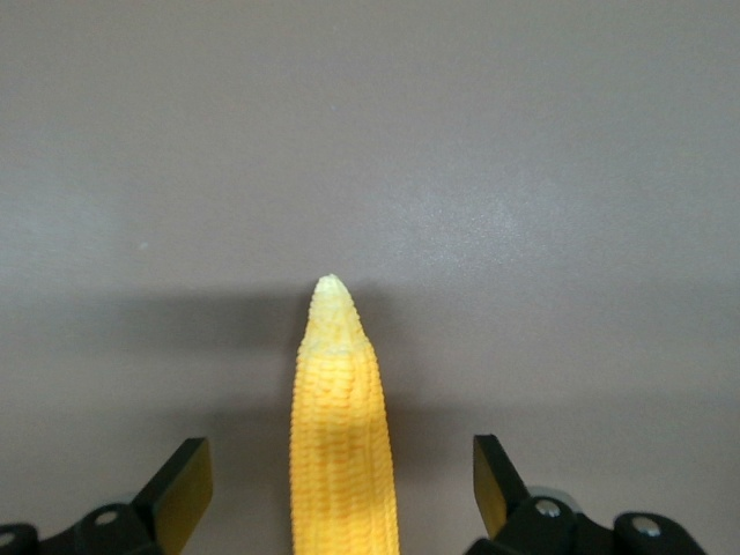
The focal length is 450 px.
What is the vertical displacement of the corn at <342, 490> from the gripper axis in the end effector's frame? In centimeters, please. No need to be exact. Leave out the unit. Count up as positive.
-3
